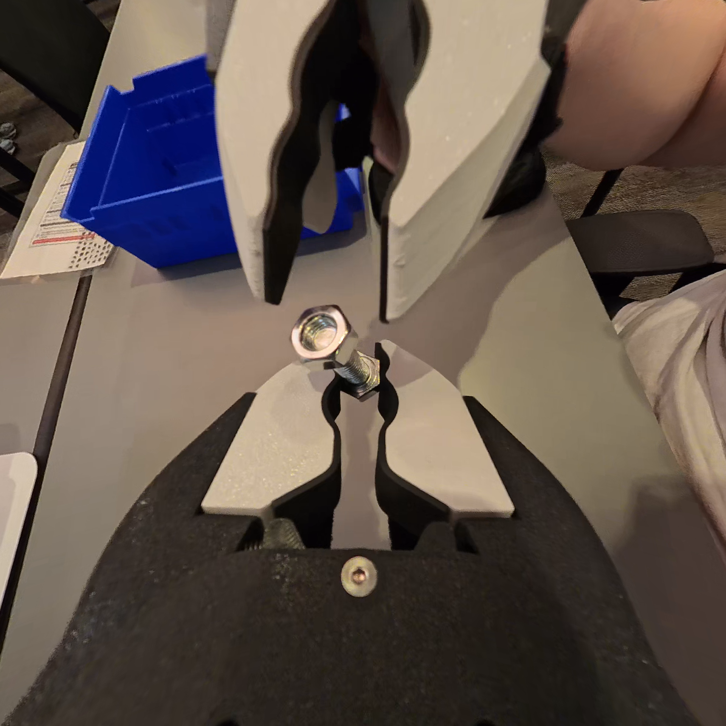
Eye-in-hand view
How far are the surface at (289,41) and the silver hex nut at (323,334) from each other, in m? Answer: 0.069 m
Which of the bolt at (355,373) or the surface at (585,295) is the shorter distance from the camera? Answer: the bolt at (355,373)
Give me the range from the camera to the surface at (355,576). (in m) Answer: 0.052 m
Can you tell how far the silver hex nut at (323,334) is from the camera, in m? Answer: 0.083 m
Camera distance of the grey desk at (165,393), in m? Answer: 0.329 m
